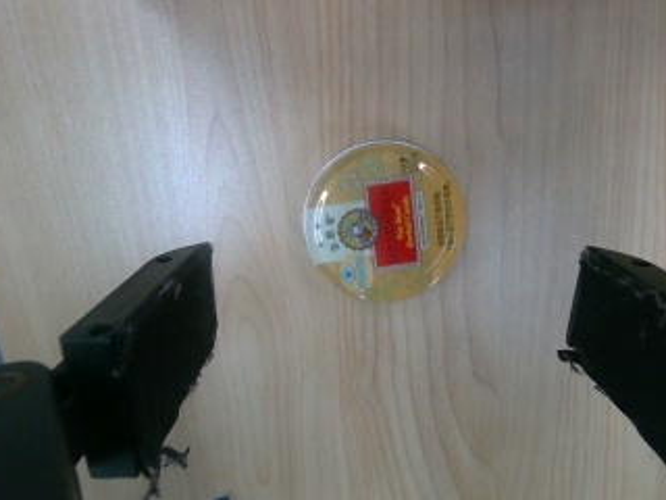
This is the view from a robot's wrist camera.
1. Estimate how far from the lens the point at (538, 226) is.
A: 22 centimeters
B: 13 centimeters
A
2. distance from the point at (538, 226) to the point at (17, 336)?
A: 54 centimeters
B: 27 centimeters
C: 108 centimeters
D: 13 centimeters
B
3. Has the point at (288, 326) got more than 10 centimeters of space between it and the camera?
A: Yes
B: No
A
